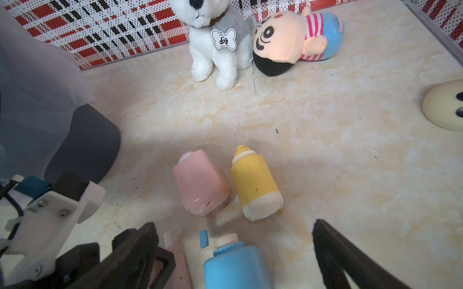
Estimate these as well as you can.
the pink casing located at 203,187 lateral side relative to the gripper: left
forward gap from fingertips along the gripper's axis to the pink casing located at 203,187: 9.7 cm
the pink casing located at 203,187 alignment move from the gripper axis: left: 3.9 cm, down: 5.1 cm
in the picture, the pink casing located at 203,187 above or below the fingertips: above
